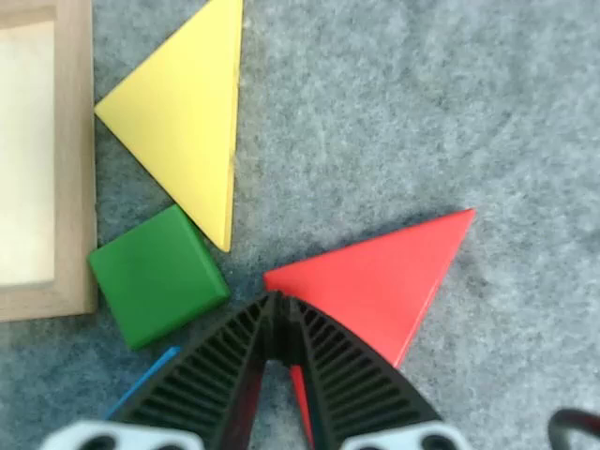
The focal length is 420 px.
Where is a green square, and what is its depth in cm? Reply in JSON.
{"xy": [158, 274], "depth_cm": 13.5}
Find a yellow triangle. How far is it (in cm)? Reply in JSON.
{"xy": [183, 116], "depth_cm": 14.2}
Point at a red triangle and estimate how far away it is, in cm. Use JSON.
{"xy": [384, 276], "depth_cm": 12.7}
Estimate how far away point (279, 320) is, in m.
0.111
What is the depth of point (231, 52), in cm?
14.3
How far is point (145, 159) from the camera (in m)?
0.141
